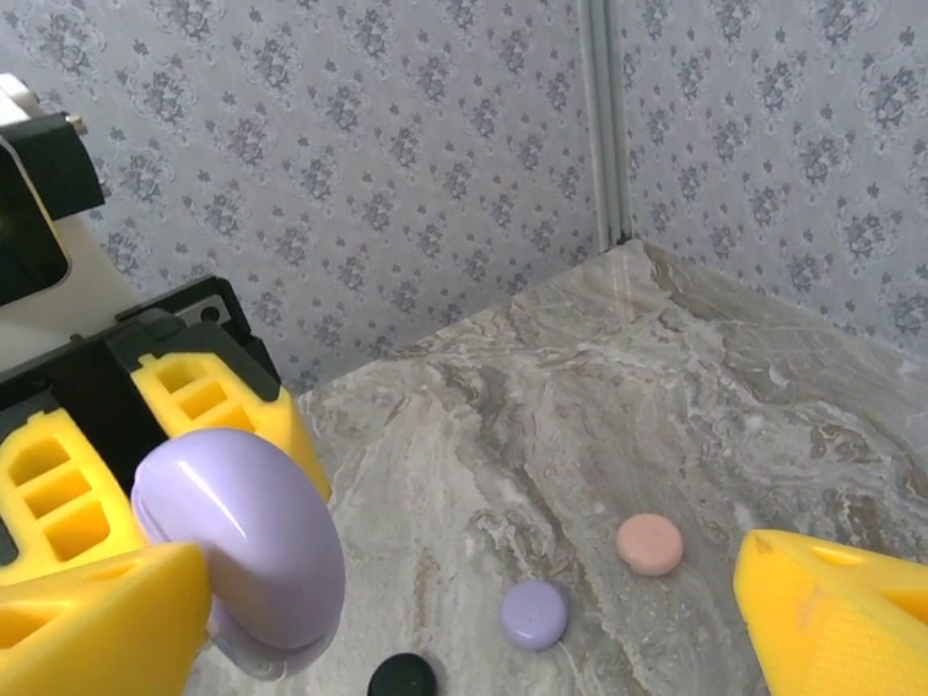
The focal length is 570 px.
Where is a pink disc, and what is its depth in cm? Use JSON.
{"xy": [648, 543], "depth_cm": 43.0}
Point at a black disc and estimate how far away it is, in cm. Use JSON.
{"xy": [403, 674], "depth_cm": 39.3}
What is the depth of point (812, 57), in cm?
52.8
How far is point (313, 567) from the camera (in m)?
0.097
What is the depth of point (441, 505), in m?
0.529
